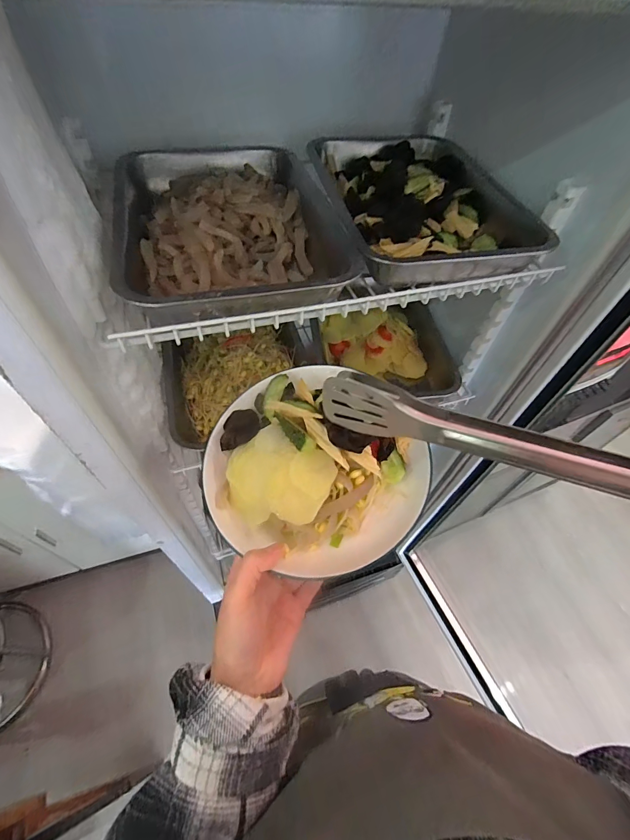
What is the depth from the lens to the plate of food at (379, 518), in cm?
33.9
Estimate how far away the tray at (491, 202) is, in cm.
46.5
